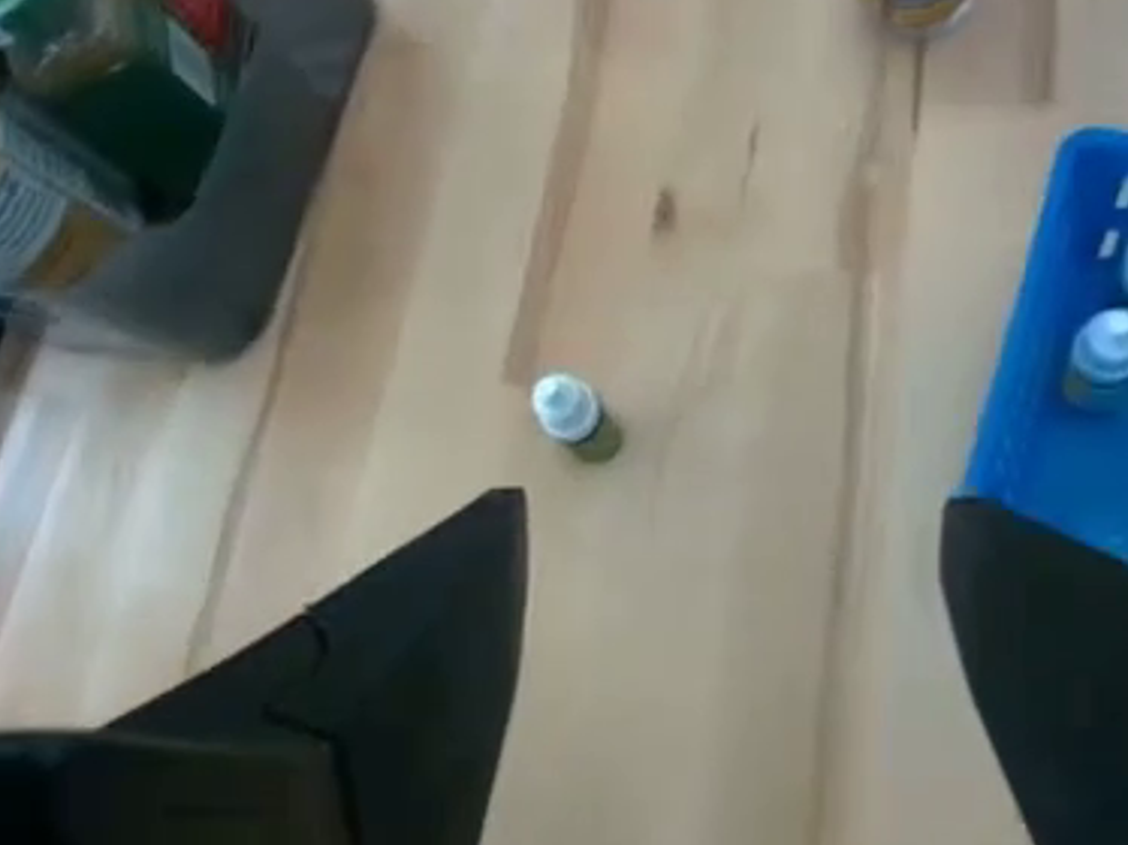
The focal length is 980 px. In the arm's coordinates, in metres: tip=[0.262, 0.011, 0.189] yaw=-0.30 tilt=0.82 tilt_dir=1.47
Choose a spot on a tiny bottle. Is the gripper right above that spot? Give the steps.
Tiny bottle: at (568, 408)
Where the gripper would land: (830, 714)
Gap right in the picture ~ -0.067 m
Gap up in the picture ~ 0.082 m
Picture right, in the arm's axes = (cos(yaw), sin(yaw)) = (cos(-0.30), sin(-0.30)) = (0.955, -0.296)
Picture up, in the arm's axes = (-sin(yaw), cos(yaw)) = (0.296, 0.955)
Move = gap right * picture right + gap up * picture up = -0.067 * (0.955, -0.296) + 0.082 * (0.296, 0.955) = (-0.040, 0.098) m
New position = tip + move = (0.262, 0.011) + (-0.040, 0.098) = (0.222, 0.109) m
Length of the move = sqrt((-0.040)**2 + 0.098**2) = 0.106 m
Lined up (within 0.02 m)? 0.106 >= 0.02, so no
